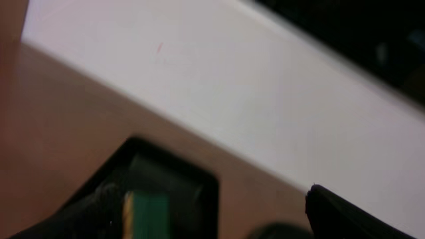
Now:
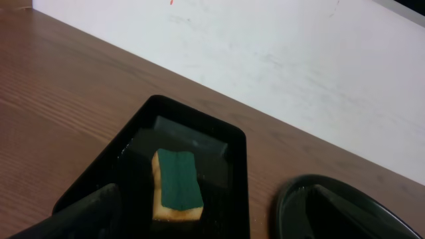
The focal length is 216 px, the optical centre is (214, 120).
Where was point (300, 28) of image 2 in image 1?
[270, 80]
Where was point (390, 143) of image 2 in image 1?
[348, 188]
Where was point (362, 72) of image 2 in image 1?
[322, 123]
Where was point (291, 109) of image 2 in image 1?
[260, 152]
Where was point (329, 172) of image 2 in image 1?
[293, 215]
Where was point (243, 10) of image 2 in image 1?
[220, 60]
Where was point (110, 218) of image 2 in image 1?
on the gripper
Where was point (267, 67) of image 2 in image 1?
[239, 111]
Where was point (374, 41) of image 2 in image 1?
[331, 97]
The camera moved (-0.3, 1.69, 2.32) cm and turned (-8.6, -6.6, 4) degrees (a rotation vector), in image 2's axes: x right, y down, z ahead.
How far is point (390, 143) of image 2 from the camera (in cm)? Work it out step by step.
Same point in image 1: (348, 188)
Lens distortion: small
Without the rotation = (348, 188) rotated by (8.6, 6.6, -4) degrees = (384, 147)
Disparity in x = 384 − 390 = -6 px, too small to triangulate
Depth by eye ≈ 64.7 cm
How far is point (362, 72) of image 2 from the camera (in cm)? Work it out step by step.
Same point in image 1: (322, 123)
Lens distortion: small
Without the rotation = (322, 123) rotated by (8.6, 6.6, -4) degrees = (356, 80)
Disparity in y = 80 − 72 = 8 px, too small to triangulate
Depth by eye ≈ 55.4 cm
